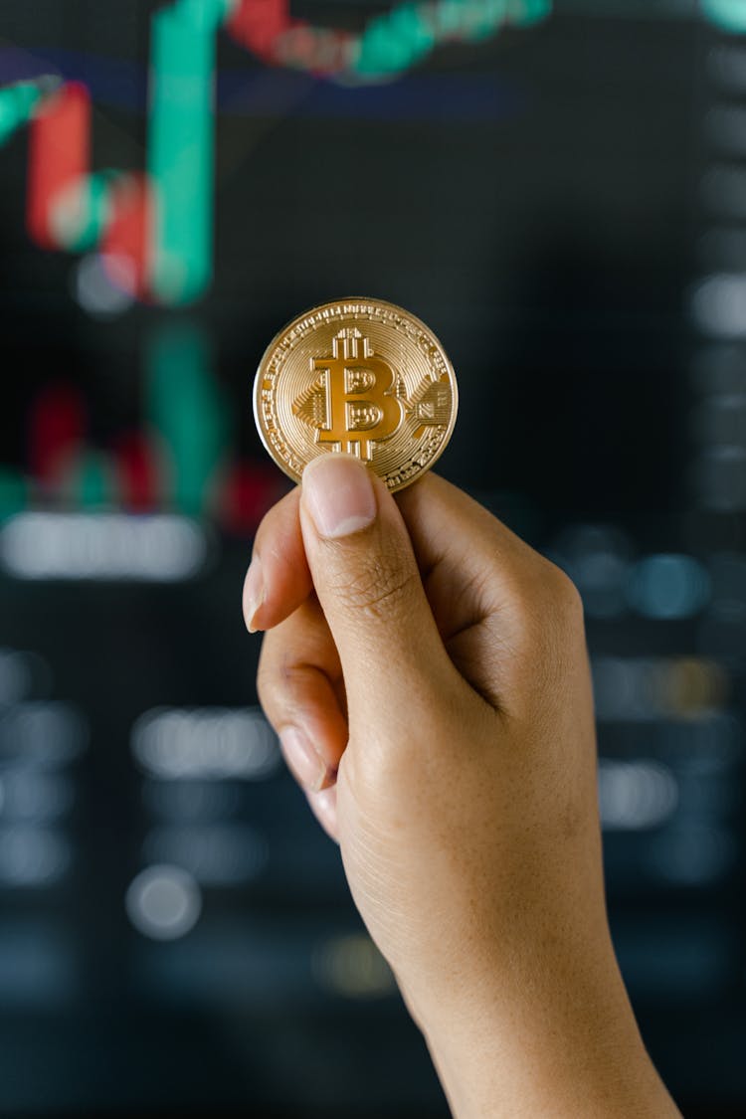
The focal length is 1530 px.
Input: What's the minimum gripper opening that fits around the gold coin seen at 357,390, in mm?
Output: I'd say 40 mm.
Input: What depth does the camera see the gold coin seen at 357,390 at, in mm?
Output: 298 mm from the camera.
